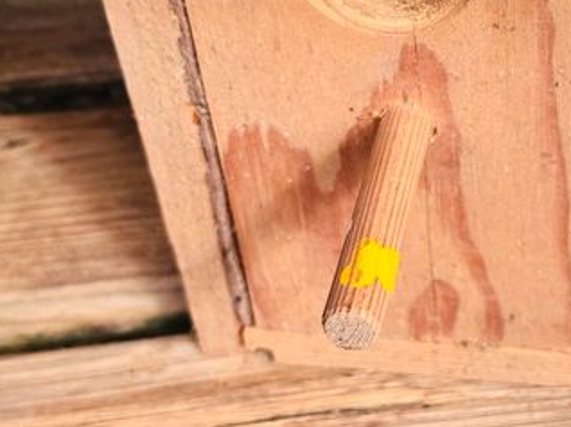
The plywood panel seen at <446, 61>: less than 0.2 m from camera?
no
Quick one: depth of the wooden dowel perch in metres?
0.321 m
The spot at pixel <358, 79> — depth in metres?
0.342 m
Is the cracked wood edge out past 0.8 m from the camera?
no
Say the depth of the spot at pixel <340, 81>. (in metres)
0.343 m
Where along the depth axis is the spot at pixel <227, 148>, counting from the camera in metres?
0.361 m
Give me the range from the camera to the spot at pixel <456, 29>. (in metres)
0.331 m
